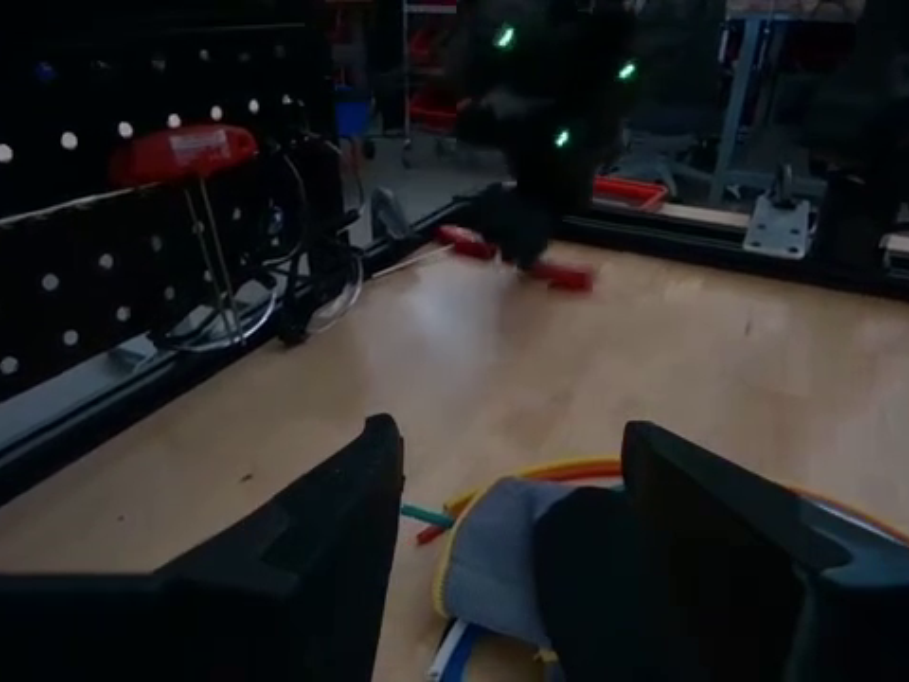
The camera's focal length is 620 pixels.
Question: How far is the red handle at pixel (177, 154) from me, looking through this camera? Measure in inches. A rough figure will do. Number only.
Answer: 12

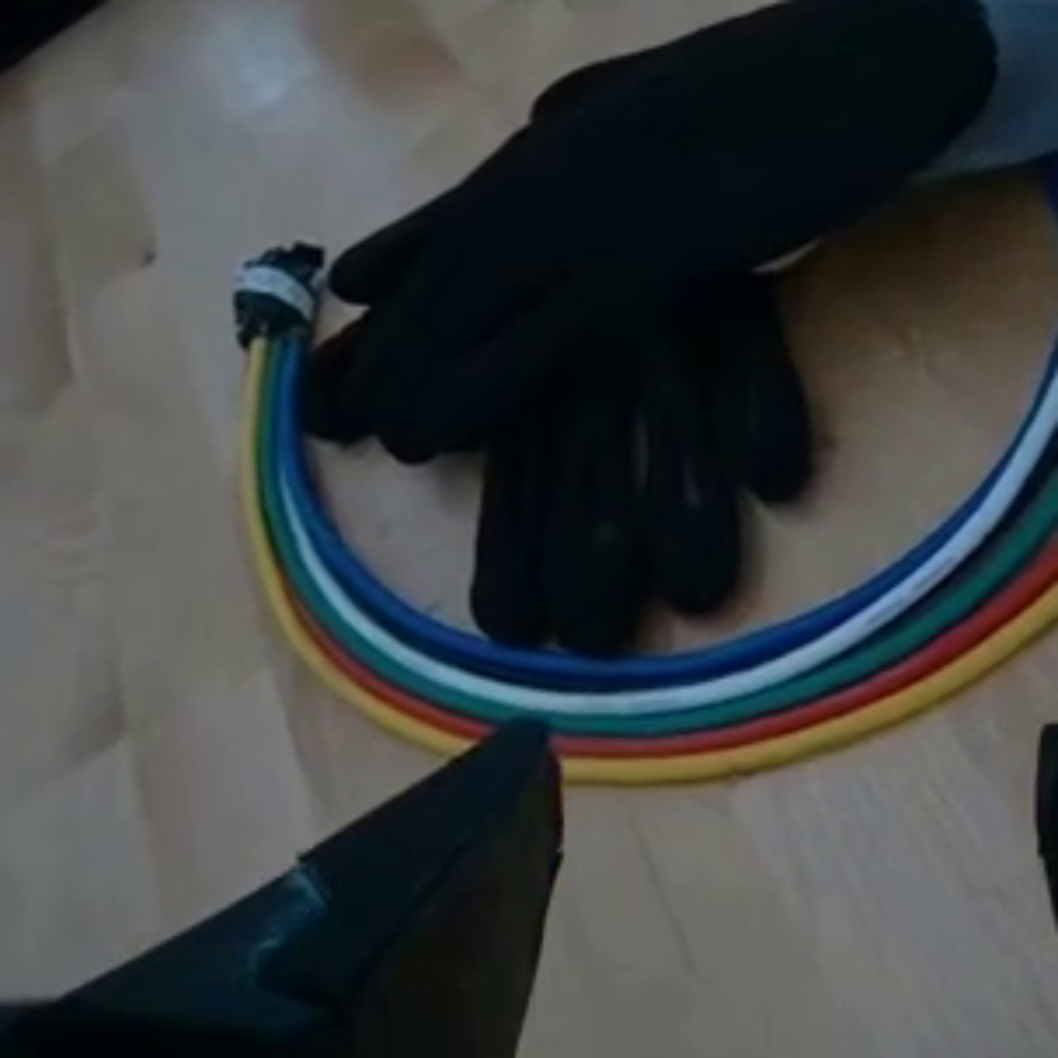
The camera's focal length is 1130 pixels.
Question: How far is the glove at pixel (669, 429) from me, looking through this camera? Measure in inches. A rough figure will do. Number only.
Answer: 10

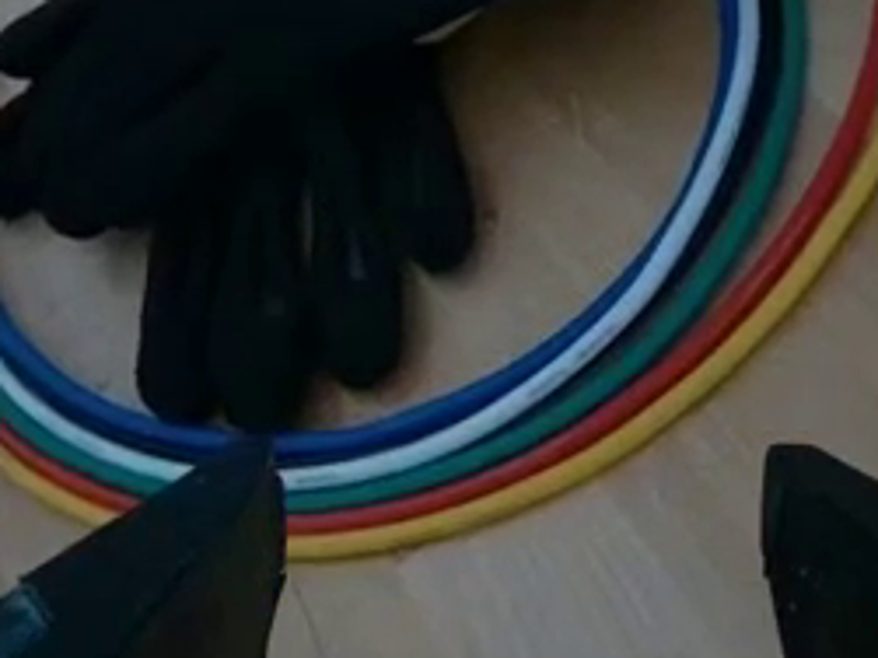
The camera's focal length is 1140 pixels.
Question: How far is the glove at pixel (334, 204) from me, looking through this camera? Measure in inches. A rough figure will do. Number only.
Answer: 10

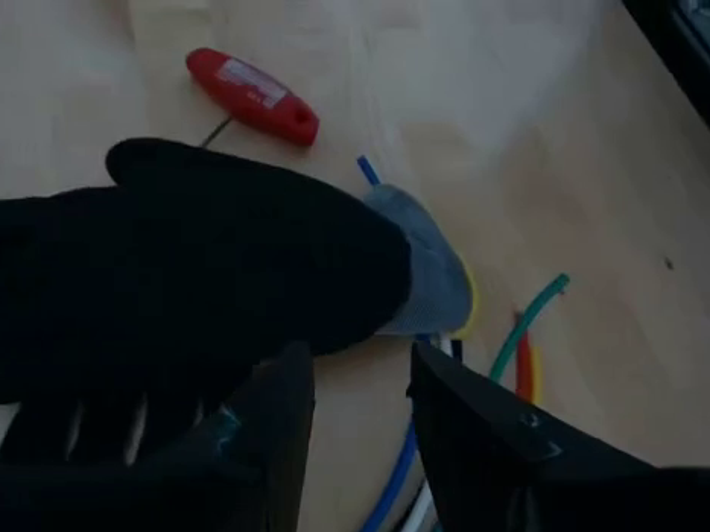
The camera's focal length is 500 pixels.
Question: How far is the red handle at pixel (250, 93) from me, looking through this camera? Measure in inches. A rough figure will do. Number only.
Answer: 10

